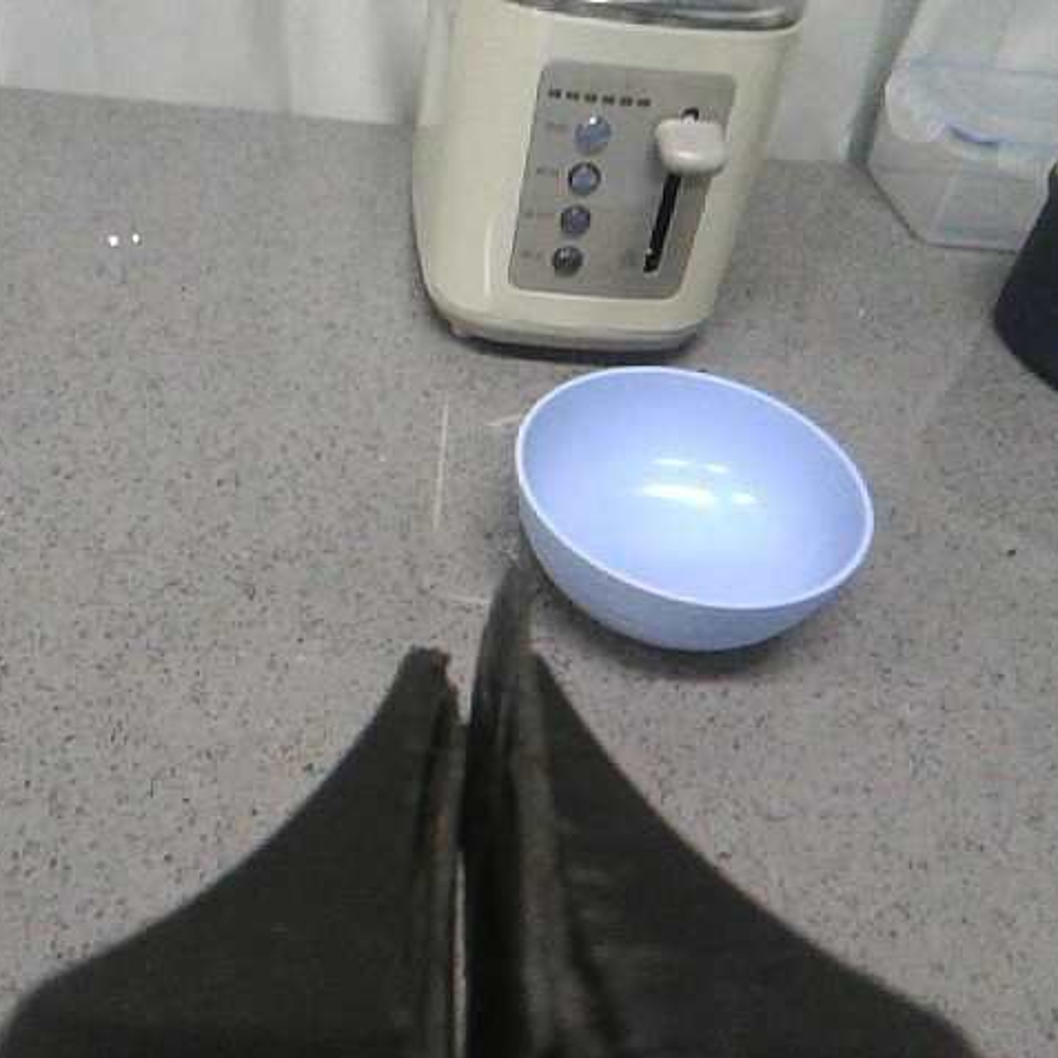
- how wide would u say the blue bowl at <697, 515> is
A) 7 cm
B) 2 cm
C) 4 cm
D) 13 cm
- D) 13 cm
